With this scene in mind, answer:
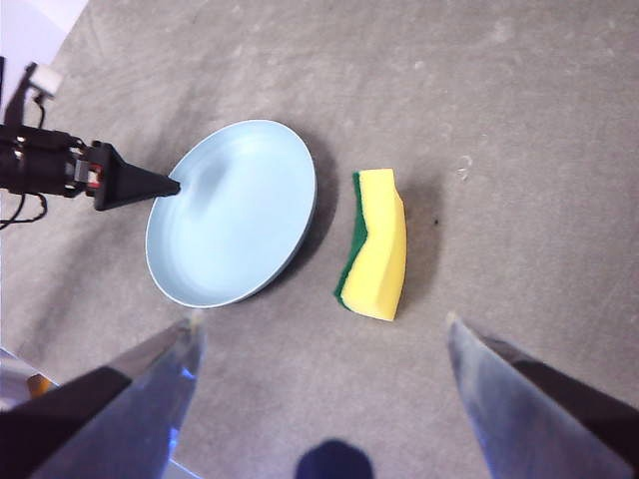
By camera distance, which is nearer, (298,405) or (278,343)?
(298,405)

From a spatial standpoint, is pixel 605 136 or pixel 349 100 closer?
pixel 605 136

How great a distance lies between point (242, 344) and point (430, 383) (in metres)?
0.17

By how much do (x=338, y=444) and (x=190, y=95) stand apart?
0.46m

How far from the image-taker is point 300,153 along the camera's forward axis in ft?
1.43

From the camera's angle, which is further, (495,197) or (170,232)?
(170,232)

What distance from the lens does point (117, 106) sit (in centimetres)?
65.1

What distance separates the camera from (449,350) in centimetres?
11.1

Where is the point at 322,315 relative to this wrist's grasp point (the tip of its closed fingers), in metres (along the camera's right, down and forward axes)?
(-0.004, 0.040, 0.245)

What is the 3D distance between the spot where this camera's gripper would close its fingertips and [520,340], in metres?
0.22

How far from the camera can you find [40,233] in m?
0.61

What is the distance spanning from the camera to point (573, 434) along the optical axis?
68mm

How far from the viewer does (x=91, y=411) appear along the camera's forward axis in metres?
0.07

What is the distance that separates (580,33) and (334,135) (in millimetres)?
225

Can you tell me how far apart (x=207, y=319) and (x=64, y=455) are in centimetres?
38.2

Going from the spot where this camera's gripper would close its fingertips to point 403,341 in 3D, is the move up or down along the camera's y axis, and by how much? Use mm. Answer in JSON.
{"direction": "down", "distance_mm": 53}

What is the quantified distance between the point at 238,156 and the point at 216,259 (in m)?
0.12

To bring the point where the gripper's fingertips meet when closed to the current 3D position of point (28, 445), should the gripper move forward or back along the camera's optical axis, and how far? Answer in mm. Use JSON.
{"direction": "back", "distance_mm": 81}

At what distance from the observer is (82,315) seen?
20.17 inches

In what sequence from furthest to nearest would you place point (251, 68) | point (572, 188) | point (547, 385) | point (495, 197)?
1. point (251, 68)
2. point (495, 197)
3. point (572, 188)
4. point (547, 385)

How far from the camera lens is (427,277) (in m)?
0.35

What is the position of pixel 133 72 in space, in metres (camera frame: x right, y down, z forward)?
(-0.286, -0.245, 0.668)

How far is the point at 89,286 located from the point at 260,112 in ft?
0.93

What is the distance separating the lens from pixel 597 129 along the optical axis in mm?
336

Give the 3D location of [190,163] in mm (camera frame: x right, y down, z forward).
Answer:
(-154, -84, 505)

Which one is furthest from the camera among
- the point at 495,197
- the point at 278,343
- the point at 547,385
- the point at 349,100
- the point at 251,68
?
the point at 251,68

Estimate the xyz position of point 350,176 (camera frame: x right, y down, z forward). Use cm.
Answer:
(2.2, -5.8, 42.1)
